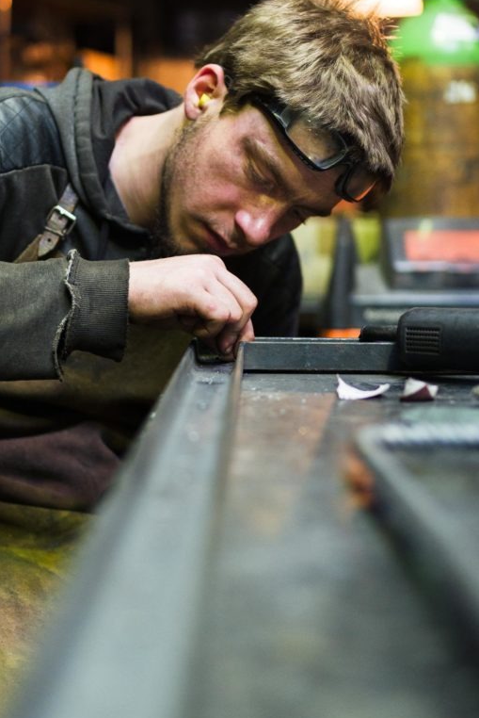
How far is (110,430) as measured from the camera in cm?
165

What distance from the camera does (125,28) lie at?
6.91 meters

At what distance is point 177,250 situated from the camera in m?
1.55

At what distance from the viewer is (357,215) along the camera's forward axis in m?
3.50

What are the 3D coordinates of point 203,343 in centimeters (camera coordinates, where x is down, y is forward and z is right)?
(-2, 126, -4)

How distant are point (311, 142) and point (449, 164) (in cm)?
127

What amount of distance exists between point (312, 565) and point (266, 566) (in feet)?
0.07

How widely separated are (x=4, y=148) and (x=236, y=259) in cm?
46

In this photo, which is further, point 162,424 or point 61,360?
point 61,360

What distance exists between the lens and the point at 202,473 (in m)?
0.58

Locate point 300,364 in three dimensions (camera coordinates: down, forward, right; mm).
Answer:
(6, 1201, 71)

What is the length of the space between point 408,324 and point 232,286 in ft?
0.71

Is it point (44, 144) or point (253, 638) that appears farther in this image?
point (44, 144)

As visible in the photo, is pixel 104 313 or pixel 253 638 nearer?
pixel 253 638

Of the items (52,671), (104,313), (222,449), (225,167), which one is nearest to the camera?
(52,671)

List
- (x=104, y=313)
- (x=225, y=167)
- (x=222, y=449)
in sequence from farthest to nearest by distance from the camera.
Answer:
1. (x=225, y=167)
2. (x=104, y=313)
3. (x=222, y=449)

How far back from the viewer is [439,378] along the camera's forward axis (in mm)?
1129

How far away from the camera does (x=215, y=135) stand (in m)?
1.47

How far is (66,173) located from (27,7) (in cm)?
506

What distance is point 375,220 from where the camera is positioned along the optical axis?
2.91 metres

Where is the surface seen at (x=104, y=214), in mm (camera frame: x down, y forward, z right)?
(-218, 1554, -203)

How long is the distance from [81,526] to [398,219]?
1.37 m

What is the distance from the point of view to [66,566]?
4.86 ft
